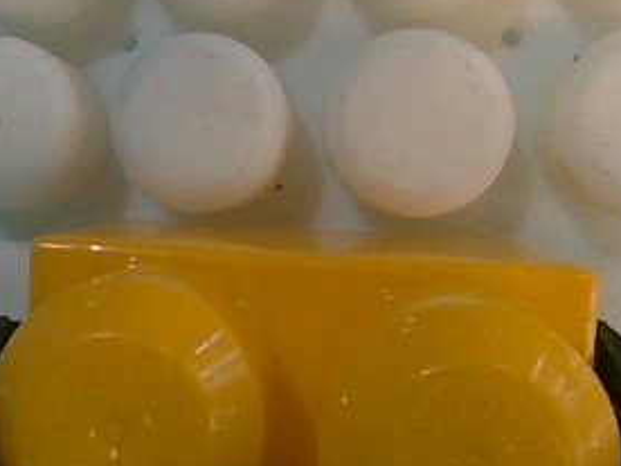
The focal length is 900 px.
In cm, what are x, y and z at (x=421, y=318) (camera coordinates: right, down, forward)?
(1.0, 0.7, 8.2)

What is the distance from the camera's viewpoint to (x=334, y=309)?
0.304 feet

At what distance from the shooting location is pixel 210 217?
13.5cm

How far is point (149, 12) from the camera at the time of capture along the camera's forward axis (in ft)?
0.459

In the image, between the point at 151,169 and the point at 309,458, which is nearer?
the point at 309,458

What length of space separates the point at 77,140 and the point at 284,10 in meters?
0.038

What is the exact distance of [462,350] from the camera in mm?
80

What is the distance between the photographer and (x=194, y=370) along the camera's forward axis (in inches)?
3.12

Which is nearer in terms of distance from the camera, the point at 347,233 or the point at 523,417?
the point at 523,417

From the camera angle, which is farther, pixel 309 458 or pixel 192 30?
pixel 192 30

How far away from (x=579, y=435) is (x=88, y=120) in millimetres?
85

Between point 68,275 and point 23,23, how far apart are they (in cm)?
6.1

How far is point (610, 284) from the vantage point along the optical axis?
5.18 inches

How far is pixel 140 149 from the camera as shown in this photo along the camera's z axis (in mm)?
129

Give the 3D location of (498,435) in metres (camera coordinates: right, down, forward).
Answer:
(0.015, 0.017, 0.079)

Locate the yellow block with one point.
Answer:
(304, 431)

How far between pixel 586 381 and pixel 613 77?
0.190 ft

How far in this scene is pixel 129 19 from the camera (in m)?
0.140
